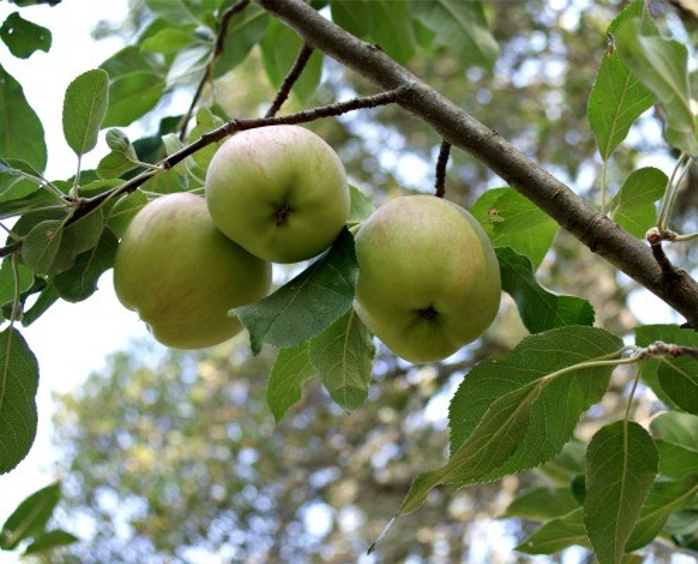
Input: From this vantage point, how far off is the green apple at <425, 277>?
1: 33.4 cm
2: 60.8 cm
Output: 2
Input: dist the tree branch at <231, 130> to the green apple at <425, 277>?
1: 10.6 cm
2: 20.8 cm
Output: 1
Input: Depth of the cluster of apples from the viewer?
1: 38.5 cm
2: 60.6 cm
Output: 2
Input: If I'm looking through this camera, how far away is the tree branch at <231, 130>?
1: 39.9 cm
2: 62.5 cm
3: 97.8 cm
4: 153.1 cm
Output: 2
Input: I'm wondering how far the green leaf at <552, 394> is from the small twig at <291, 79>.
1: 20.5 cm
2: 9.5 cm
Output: 1
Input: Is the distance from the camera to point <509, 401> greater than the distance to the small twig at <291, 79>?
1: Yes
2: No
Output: 2
